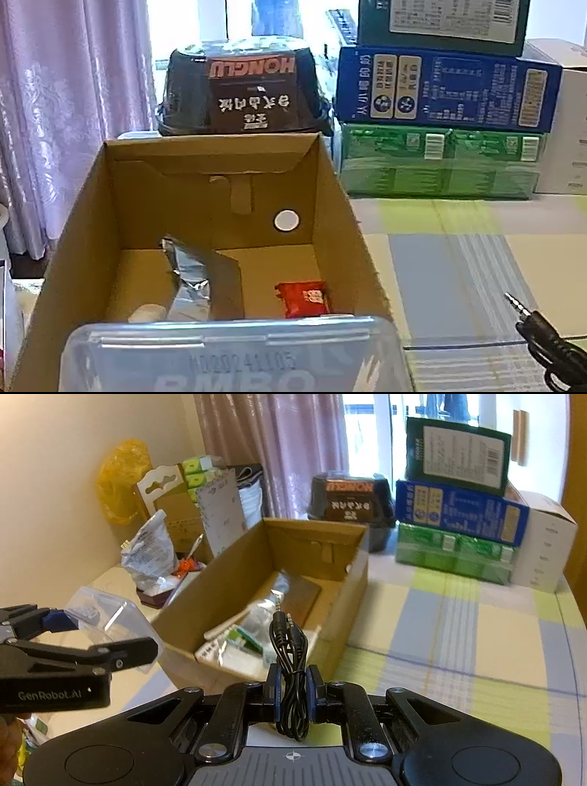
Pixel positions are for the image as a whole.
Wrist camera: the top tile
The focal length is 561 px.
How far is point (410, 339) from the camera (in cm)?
48.2
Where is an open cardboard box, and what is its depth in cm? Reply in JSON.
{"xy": [76, 241], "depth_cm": 42.0}
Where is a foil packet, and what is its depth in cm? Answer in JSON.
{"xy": [192, 279], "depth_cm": 45.5}
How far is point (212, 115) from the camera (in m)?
0.61
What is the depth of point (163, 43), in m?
1.74
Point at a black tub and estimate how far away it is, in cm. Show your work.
Position in the image: (245, 87)
Opposite edges: (163, 88), (319, 84)
Apparent span = √((319 − 163)² + (88 − 84)²) = 156 px
Physical span ≈ 18.0 cm
Depth = focal length × physical span / apparent span = 561 × 18.0 / 156 = 64.7 cm
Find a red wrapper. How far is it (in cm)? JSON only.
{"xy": [306, 300], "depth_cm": 49.4}
